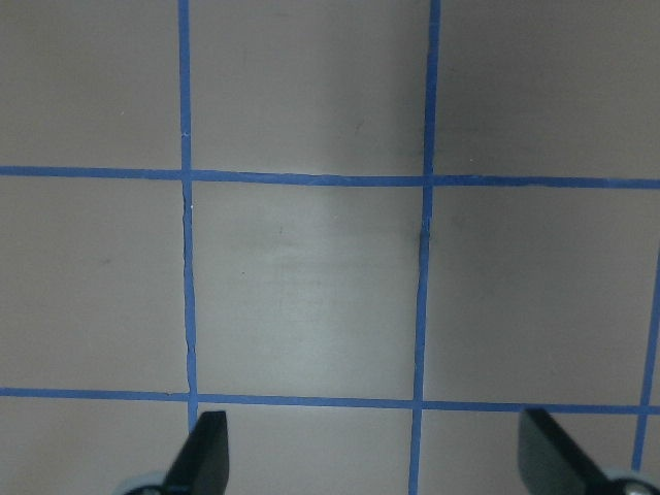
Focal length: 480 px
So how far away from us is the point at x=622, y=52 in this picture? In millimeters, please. 453
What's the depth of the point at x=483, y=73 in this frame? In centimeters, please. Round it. 46
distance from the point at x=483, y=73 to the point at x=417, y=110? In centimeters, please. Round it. 7
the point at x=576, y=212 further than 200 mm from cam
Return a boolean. True
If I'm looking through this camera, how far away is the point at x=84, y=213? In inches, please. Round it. 19
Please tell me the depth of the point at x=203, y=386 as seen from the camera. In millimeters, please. 512
